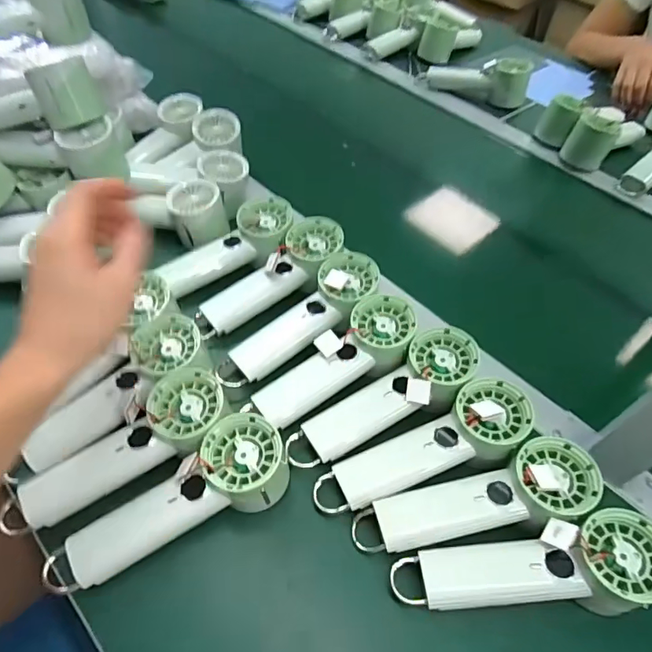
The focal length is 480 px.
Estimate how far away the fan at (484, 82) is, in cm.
88.4
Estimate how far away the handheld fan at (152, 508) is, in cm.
37.7
